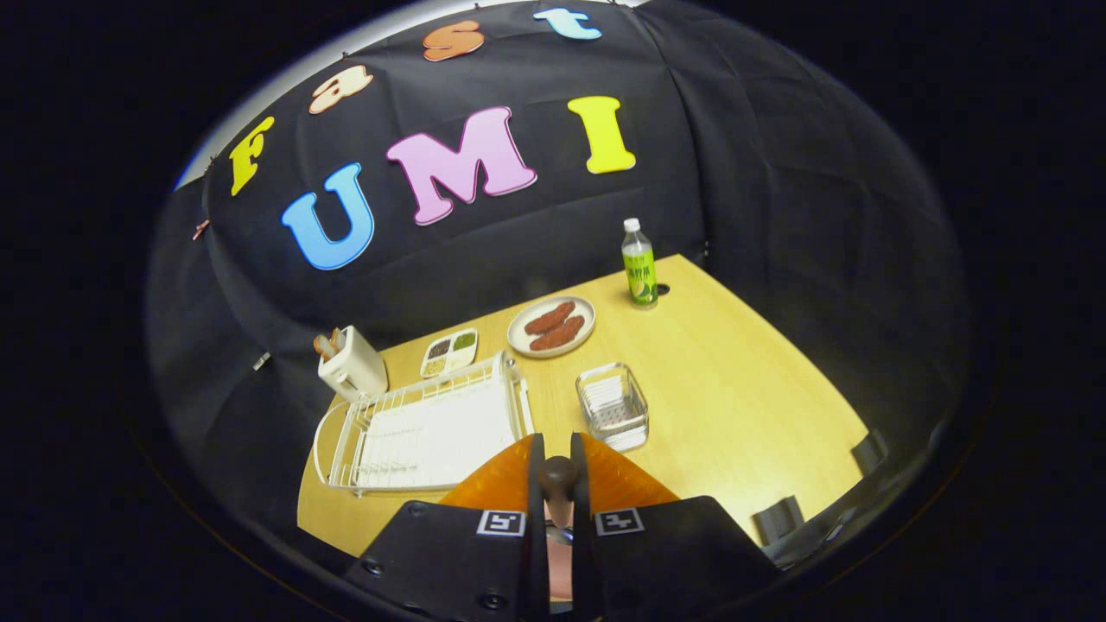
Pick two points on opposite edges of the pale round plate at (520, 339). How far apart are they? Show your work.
Physical span ≈ 19.7 cm
Edges: (508, 341), (595, 312)
Apparent span = √((595 - 508)² + (341 - 312)²) = 92 px
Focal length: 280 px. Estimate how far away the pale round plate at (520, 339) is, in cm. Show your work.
Depth = focal length · physical span / apparent span = 280 · 19.7 / 92 = 60.0 cm
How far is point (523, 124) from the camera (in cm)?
56.5
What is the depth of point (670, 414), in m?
0.365
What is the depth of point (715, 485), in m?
0.250
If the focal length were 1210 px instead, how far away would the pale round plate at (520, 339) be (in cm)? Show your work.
Depth = focal length · physical span / apparent span = 1210 · 19.7 / 92 = 259.1 cm
